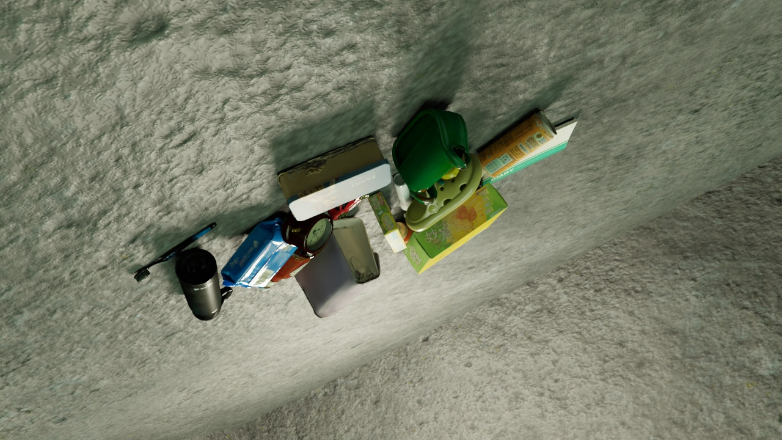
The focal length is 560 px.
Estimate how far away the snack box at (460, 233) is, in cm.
121.8
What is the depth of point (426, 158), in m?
0.84
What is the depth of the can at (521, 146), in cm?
106.4
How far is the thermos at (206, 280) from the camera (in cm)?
106.4
